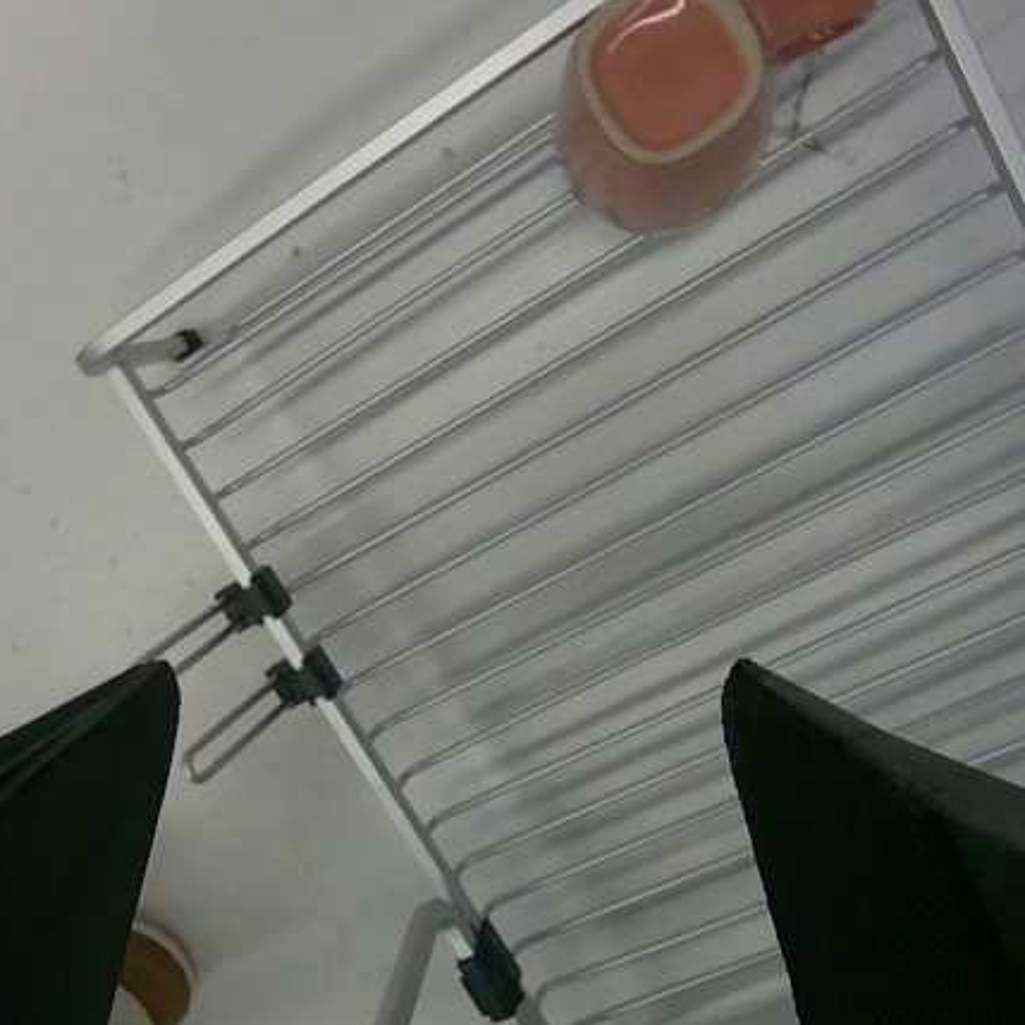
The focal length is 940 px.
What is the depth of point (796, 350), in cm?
37.3
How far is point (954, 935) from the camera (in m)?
0.08
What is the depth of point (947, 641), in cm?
39.2
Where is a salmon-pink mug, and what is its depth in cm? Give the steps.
Pixel: (663, 125)
Opposite edges: (610, 3), (770, 124)
Apparent size = sqrt((770 - 610)**2 + (124 - 3)**2) = 201 px
Actual size ~ 5.4 cm
Distance = focal length * actual size / apparent size = 940 * 5.4 / 201 = 25.3 cm
